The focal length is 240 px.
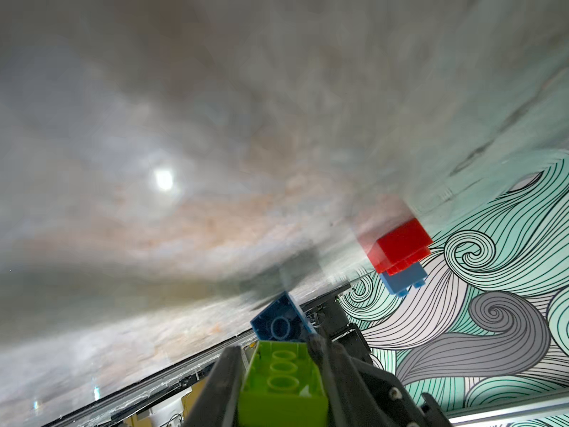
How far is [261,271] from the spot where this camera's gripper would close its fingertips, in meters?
0.033

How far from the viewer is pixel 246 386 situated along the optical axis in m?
0.068

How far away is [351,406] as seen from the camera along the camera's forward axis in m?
0.062

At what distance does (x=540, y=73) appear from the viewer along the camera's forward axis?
59 millimetres

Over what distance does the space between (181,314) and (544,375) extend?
0.832 m

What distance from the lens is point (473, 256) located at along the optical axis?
616 millimetres

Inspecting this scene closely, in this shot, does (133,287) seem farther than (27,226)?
Yes

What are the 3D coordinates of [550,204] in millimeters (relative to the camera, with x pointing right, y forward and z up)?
(587, 537, 19)

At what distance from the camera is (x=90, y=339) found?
0.062m

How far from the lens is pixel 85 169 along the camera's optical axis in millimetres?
23

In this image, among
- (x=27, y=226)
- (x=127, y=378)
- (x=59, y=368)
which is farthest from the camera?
(x=127, y=378)

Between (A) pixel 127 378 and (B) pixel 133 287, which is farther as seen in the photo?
(A) pixel 127 378

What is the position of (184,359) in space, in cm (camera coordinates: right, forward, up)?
(-10.1, 23.6, -13.7)

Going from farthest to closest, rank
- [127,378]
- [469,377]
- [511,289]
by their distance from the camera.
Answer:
[469,377]
[511,289]
[127,378]

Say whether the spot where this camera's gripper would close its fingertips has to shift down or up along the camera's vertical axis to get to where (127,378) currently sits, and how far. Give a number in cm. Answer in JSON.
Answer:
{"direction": "down", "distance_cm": 5.4}

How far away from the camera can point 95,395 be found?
0.522 ft

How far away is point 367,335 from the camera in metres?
0.767

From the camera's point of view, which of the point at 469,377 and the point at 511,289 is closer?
the point at 511,289

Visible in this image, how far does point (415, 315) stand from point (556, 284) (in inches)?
11.90

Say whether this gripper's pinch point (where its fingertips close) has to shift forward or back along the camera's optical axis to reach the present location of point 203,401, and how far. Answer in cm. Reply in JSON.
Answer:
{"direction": "back", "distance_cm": 3.1}

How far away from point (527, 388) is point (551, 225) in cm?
35.5

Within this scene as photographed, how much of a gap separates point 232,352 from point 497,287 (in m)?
0.752

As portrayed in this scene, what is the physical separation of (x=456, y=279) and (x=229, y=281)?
0.743 meters

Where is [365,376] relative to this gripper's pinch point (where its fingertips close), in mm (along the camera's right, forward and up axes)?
(47, 39, -33)

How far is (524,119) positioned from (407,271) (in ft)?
0.448

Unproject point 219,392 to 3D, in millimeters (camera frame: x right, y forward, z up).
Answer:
(-18, 67, -47)

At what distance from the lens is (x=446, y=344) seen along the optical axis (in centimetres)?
64.8
